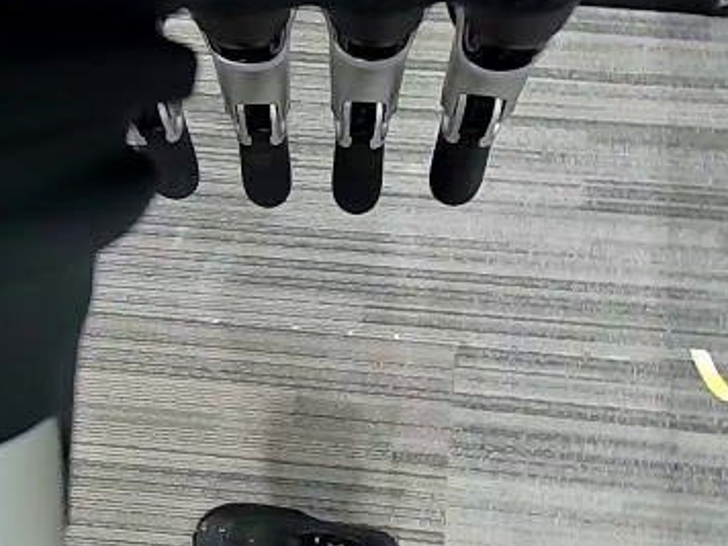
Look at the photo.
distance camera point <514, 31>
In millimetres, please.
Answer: ~118 millimeters
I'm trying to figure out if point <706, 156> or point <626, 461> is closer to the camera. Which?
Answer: Point <626, 461>
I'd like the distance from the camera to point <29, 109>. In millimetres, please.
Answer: ~56 millimeters
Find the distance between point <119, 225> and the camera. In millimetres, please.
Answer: ~77 millimeters
